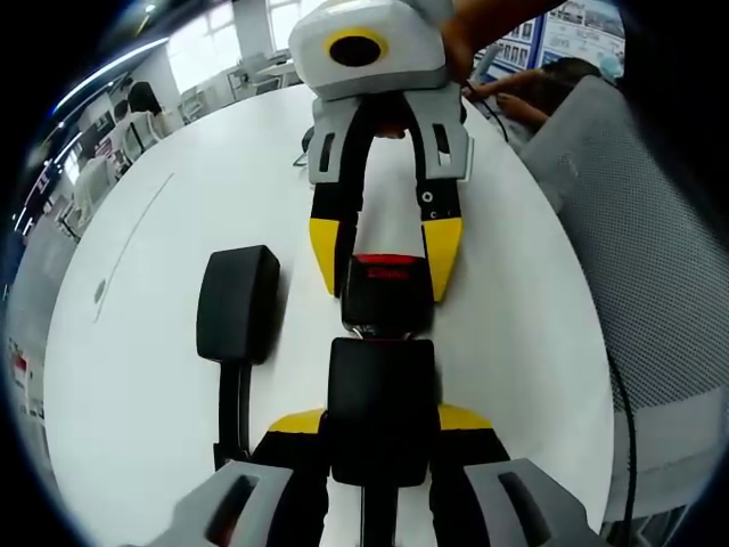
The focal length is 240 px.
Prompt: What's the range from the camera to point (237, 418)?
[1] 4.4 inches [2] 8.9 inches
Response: [1] 4.4 inches

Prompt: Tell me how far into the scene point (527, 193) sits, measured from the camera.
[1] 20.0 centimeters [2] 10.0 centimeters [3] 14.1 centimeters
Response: [1] 20.0 centimeters

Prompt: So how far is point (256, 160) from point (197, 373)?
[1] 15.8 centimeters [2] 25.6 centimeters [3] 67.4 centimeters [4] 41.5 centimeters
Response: [2] 25.6 centimeters

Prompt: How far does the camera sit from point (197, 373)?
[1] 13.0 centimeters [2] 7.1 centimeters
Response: [1] 13.0 centimeters

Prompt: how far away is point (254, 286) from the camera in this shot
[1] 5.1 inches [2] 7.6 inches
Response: [1] 5.1 inches

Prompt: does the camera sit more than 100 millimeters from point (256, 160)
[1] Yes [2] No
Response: [1] Yes

